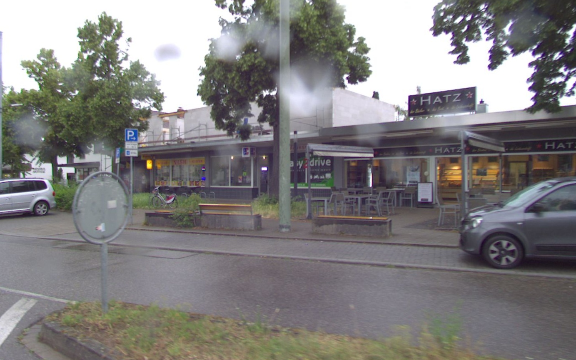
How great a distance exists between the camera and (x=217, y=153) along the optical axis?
2829 centimetres

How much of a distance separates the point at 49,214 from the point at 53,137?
37.2 ft

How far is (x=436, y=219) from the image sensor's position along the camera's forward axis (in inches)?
604

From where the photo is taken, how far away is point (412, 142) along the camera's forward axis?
20.6 metres

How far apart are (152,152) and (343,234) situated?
2330 cm

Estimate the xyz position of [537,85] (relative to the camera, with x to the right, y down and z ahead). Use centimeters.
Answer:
(778, -288, 1396)

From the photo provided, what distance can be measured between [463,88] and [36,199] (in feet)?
61.5

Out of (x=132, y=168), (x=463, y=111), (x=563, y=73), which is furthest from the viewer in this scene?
(x=132, y=168)

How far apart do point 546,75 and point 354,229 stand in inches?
327

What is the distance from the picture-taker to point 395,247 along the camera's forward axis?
9563 millimetres

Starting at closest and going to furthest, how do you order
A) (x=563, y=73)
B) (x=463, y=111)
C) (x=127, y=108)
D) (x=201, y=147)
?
(x=563, y=73) → (x=463, y=111) → (x=127, y=108) → (x=201, y=147)

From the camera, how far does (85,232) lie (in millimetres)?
12275

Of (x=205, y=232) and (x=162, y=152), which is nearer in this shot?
(x=205, y=232)

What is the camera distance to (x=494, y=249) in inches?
298

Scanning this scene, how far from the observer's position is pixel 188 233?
1181 centimetres

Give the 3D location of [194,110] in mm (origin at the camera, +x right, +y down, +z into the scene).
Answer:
(-6690, -4856, 29128)

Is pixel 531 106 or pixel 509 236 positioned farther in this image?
pixel 531 106

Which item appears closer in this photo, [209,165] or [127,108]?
[127,108]

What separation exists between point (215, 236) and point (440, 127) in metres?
11.9

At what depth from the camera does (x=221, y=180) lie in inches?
1118

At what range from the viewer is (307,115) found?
23.5 metres

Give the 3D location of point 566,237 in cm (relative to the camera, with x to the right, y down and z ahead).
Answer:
(447, 91, 726)

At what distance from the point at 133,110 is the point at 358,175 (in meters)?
13.2
